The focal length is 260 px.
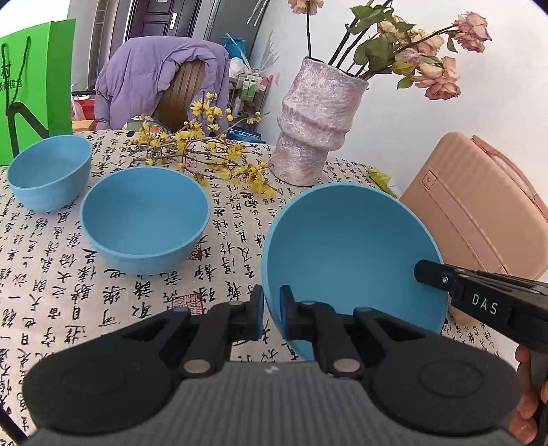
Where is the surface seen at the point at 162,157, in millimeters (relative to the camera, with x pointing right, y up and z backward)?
(-192, 125, -407)

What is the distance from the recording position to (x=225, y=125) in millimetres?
1029

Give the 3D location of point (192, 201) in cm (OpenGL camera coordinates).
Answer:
(-9.6, 3.2, -29.5)

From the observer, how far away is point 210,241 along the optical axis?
328 millimetres

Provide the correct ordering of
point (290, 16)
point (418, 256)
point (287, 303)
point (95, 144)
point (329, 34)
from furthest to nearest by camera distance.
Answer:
point (290, 16), point (329, 34), point (95, 144), point (418, 256), point (287, 303)

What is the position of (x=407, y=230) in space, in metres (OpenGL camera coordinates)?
(0.113, -0.001, -0.194)

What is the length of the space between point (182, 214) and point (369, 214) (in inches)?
8.59

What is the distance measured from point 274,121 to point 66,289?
156.3 cm

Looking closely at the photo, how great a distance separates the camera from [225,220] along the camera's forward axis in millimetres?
367

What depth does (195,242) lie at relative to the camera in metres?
0.240

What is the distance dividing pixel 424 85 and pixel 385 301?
305 mm

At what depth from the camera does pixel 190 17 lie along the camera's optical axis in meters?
2.927

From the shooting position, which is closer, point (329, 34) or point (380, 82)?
point (380, 82)

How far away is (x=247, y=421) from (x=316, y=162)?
1.525 feet

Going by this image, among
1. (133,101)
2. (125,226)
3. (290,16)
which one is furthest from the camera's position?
(290,16)

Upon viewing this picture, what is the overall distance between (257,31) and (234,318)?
294.0 centimetres

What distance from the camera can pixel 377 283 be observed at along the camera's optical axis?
0.211 metres

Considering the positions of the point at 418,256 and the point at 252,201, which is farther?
the point at 252,201

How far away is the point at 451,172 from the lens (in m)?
0.356

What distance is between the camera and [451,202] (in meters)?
0.356

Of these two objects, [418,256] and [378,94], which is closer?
[418,256]

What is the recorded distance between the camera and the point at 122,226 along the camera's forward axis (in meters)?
0.280

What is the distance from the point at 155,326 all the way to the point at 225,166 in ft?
1.371
